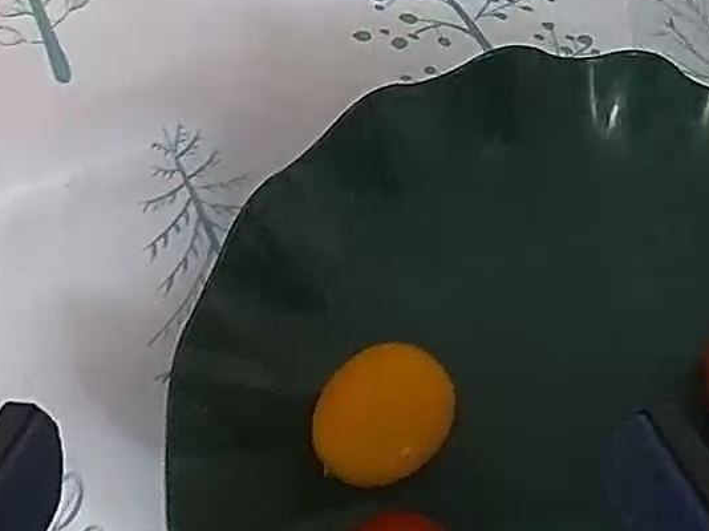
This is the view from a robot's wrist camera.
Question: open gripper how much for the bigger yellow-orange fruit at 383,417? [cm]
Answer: Close to 3.7 centimeters.

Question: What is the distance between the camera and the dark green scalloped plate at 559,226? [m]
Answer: The dark green scalloped plate at 559,226 sits about 0.233 meters away.

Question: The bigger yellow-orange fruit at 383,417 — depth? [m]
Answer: About 0.184 meters from the camera.

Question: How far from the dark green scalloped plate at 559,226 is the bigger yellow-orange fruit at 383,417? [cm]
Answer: 8.5 centimeters

